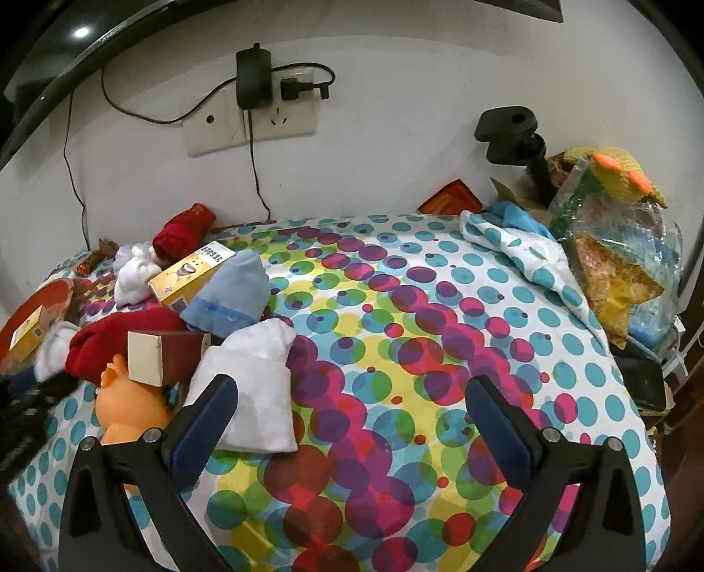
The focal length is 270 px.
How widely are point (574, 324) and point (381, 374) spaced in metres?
0.19

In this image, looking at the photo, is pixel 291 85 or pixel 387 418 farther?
pixel 291 85

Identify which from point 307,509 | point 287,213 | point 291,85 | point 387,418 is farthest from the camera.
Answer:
point 287,213

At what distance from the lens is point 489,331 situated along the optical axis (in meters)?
0.19

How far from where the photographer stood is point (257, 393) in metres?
0.12

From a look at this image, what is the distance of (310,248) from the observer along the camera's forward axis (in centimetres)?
29.1

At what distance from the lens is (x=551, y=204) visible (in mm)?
261

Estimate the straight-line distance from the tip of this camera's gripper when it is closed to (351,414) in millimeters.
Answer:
36

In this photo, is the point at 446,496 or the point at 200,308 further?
the point at 200,308

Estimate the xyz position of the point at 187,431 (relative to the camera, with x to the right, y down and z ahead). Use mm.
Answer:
(-51, 42, 66)

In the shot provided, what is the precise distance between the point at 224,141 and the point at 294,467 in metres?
0.34

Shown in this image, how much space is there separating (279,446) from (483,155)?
15.41 inches

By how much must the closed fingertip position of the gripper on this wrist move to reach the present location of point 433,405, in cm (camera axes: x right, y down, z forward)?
(4.8, 2.7, 1.9)

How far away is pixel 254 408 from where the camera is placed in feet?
0.39

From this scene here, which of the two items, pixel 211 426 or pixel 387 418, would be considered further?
pixel 387 418

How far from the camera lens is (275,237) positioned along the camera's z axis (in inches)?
12.39

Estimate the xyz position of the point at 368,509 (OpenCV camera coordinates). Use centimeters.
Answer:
(0.8, 10.4, 10.5)

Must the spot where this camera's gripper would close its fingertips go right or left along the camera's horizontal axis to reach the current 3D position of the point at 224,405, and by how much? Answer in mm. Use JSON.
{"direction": "left", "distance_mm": 51}

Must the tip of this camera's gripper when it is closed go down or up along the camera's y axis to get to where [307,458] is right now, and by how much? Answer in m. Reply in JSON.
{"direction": "down", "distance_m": 0.050}

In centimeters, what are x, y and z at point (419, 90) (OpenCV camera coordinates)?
(8.1, -24.8, 24.6)

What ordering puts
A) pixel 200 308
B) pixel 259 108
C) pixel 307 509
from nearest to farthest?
pixel 307 509 < pixel 200 308 < pixel 259 108

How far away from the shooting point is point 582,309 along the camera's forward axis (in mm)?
180

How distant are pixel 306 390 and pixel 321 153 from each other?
0.892ft

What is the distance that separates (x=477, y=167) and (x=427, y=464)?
35.7cm

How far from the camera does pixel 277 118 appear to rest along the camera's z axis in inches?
10.14

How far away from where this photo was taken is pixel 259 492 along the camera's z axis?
111mm

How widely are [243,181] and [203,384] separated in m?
0.28
